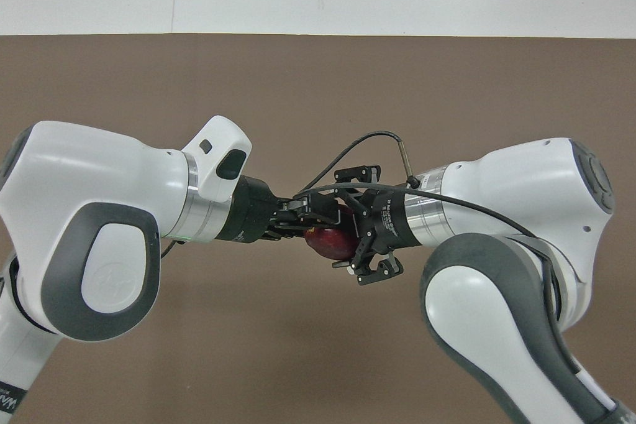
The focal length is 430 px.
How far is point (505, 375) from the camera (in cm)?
29.9
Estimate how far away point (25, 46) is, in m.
0.931
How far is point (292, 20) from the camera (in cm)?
93.6
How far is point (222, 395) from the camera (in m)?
0.824
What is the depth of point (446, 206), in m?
0.423
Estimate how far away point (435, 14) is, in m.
0.943
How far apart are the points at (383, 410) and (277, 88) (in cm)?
68.8
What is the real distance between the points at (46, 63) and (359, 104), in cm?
68.7
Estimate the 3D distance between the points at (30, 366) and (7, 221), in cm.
16.0
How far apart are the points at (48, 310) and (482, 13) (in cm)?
95.3
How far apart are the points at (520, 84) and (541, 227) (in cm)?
64.8
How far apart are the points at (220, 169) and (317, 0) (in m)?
0.679
